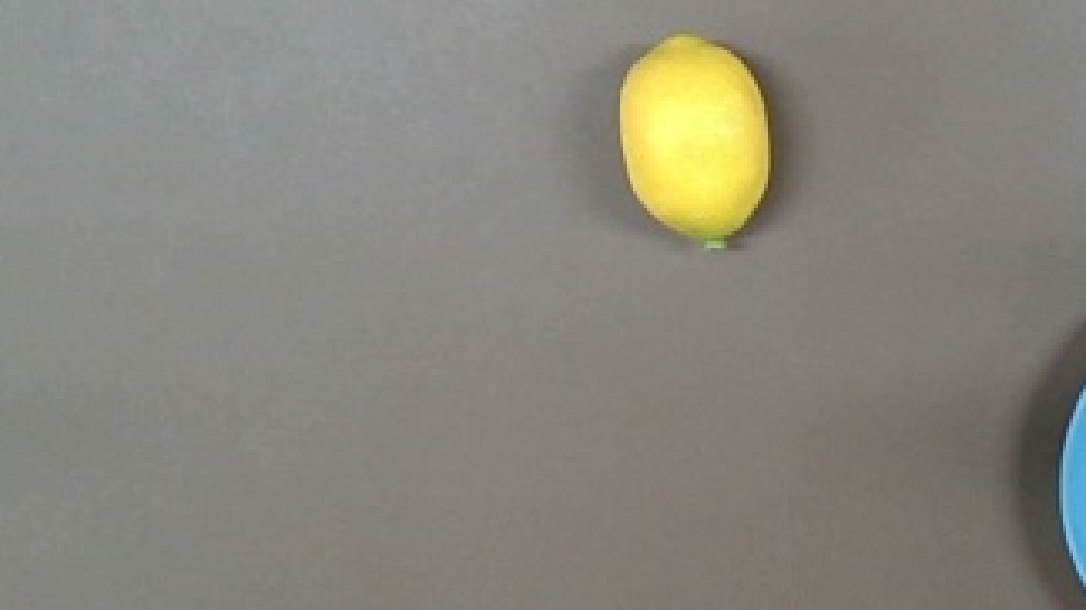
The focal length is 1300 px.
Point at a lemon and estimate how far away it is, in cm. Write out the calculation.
Pixel: (695, 139)
Edges: (695, 35), (695, 239)
Apparent span = 239 - 35 = 204 px
True span ≈ 8.8 cm
Depth = focal length · true span / apparent span = 1300 · 8.8 / 204 = 56.1 cm
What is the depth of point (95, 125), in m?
0.608
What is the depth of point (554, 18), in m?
0.595
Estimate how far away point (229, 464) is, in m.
0.622
